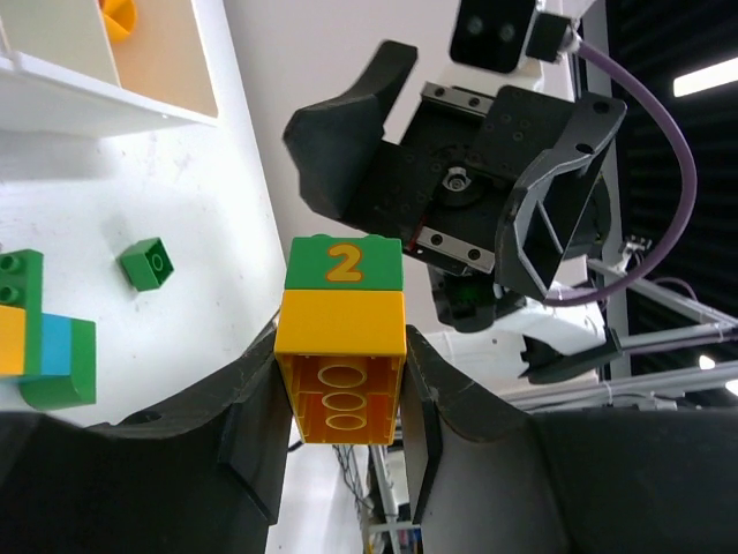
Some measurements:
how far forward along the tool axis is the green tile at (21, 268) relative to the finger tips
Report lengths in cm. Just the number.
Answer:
6.5
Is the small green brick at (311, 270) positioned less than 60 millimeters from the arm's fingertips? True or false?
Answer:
True.
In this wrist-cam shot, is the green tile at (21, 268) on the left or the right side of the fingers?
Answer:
left
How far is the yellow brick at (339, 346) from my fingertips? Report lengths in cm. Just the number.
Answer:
4.3
